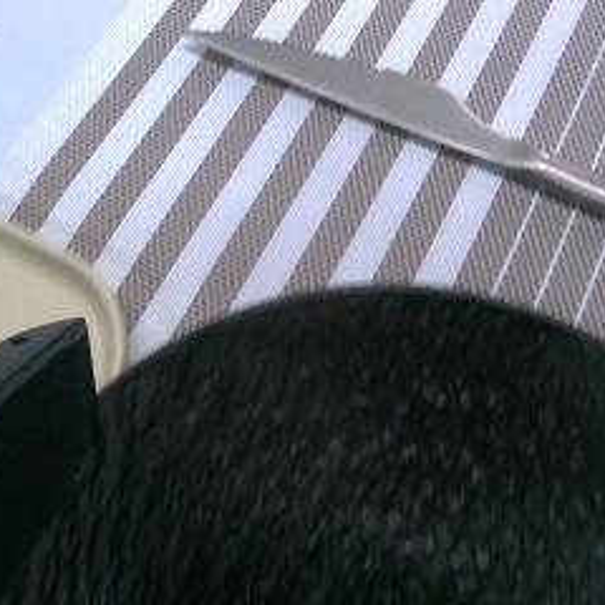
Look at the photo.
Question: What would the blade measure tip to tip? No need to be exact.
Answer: 4 inches

